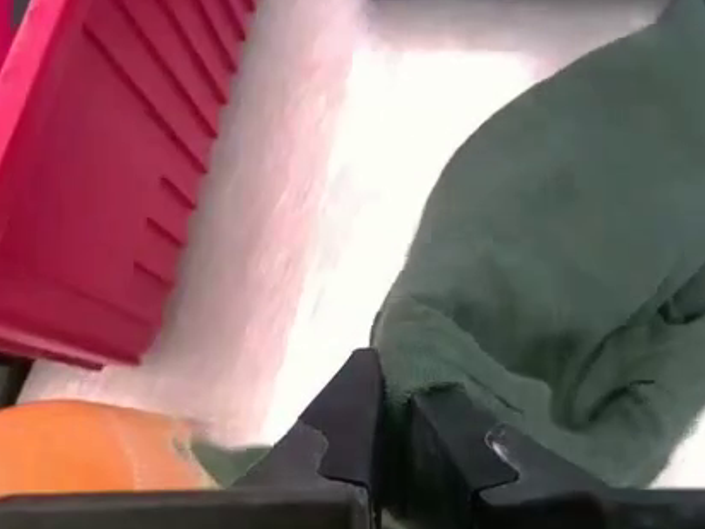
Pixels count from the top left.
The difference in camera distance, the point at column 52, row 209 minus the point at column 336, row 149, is -16.9cm.
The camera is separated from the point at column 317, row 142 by 44.8cm.
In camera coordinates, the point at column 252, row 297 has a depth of 40.9cm.
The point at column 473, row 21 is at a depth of 46.7cm.
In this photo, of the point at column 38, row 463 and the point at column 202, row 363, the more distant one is the point at column 202, row 363.
